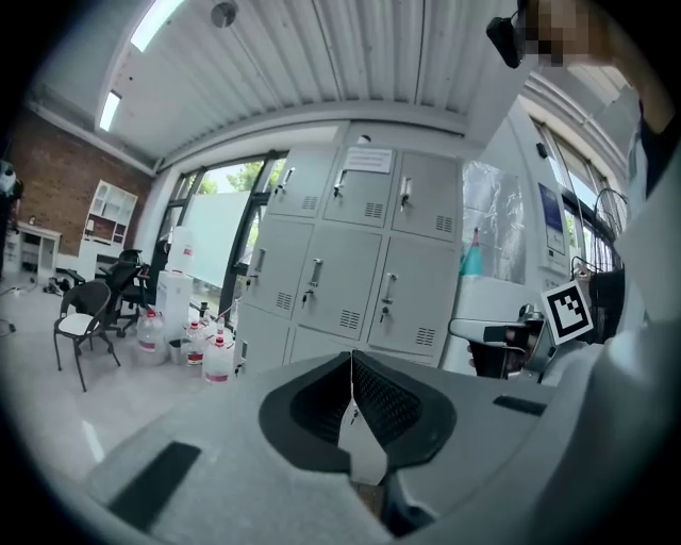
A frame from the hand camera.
1. Compute the depth of the lockers located at [351, 267] in camera coordinates.
615 millimeters.
2. Between pixel [448, 213] and pixel [244, 260], which is further from where the shot was taken?
Pixel [244, 260].
3. Are the camera and pixel [242, 250] more than 4000 millimeters apart? Write 1 for yes and 0 for no.
0
4. From the camera, how far is pixel [397, 407]?
62 millimeters.
5. If you stretched a string from pixel [244, 260] straight to the lockers located at [351, 267], how long would it be?
1526 millimeters.
6. Now determine: pixel [462, 312] or pixel [250, 155], which is farther from the camera?
Pixel [250, 155].
